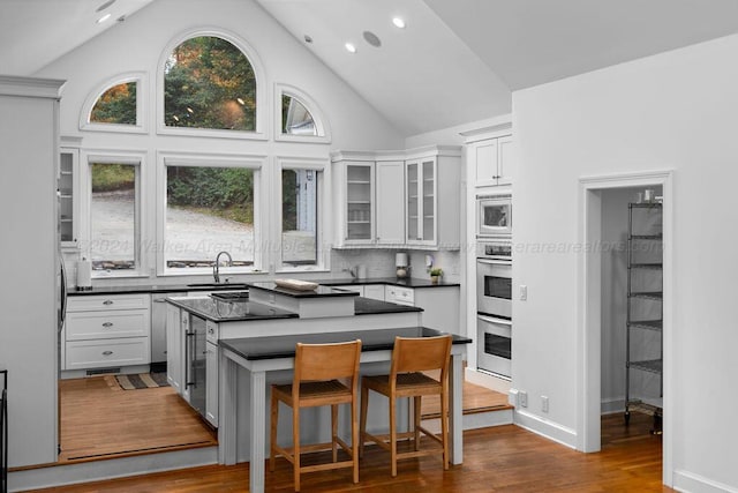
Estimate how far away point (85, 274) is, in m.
7.926
